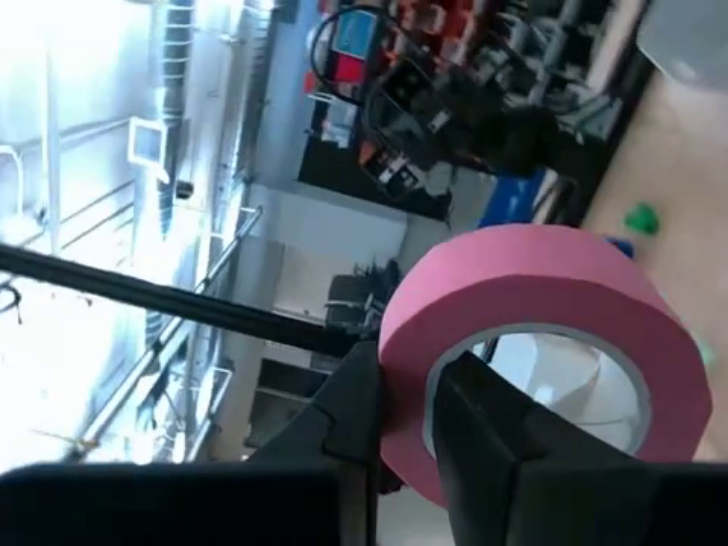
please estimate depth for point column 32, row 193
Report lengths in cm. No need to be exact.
about 289 cm

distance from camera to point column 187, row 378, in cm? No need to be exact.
about 487 cm

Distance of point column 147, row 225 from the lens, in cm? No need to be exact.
about 425 cm

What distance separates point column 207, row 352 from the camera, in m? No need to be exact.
about 5.04 m

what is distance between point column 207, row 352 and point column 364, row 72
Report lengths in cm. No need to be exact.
about 370 cm

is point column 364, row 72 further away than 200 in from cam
no

